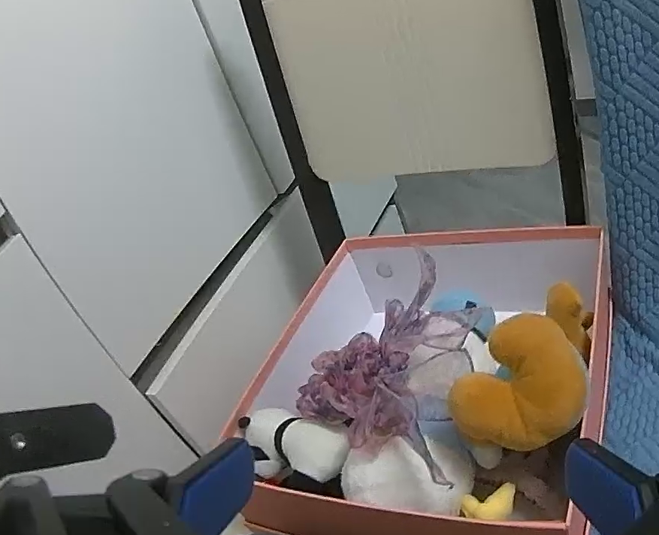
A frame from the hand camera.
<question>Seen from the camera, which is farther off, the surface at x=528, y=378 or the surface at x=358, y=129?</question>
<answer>The surface at x=358, y=129.</answer>
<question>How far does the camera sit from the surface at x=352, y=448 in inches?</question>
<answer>16.5 in.</answer>
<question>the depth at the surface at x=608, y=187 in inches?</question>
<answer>18.1 in.</answer>
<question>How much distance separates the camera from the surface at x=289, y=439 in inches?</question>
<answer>17.6 in.</answer>
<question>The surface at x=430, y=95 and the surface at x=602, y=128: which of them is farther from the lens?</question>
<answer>The surface at x=430, y=95.</answer>
